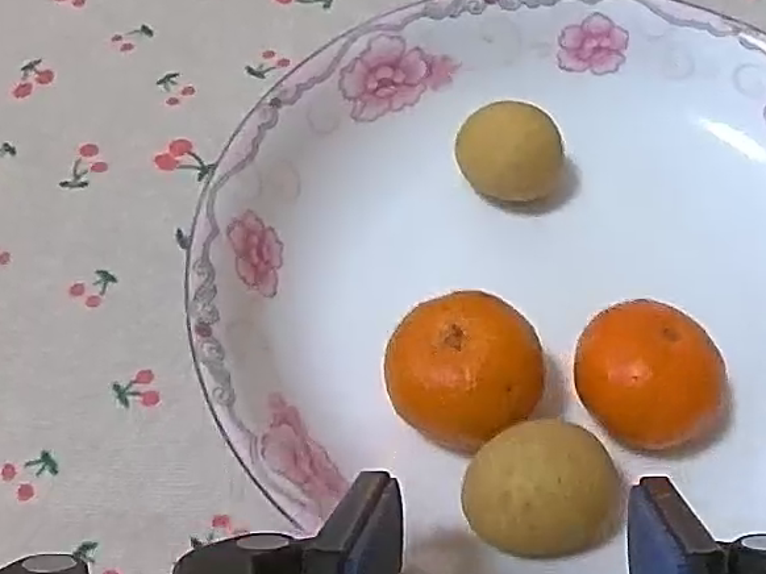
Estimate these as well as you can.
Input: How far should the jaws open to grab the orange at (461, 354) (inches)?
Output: 1.3
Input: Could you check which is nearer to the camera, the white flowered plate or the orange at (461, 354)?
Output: orange
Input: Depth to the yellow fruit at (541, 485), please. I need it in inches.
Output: 7.4
